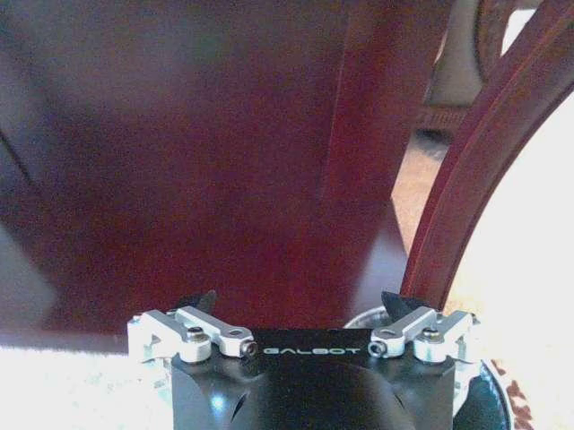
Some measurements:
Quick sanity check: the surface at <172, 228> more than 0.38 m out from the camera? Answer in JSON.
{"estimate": true}

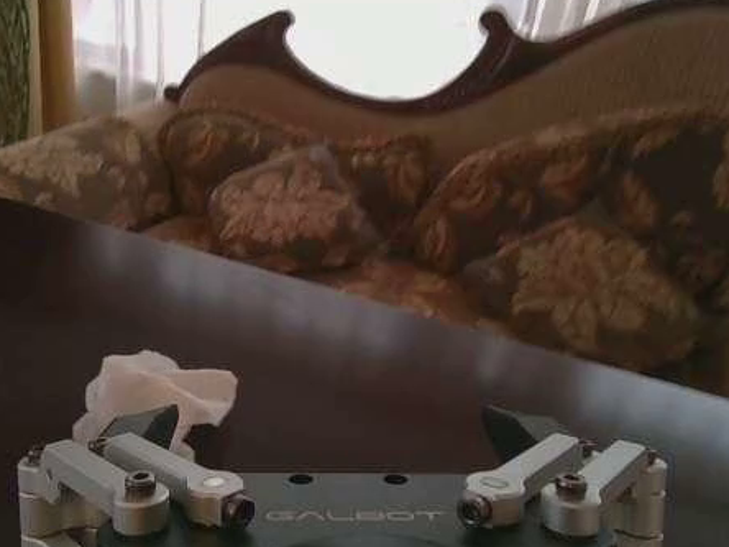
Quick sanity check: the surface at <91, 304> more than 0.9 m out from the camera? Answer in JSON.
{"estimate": false}

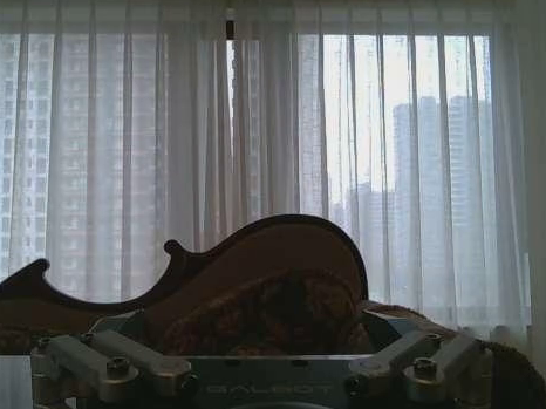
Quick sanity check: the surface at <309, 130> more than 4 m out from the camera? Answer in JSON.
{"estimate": false}

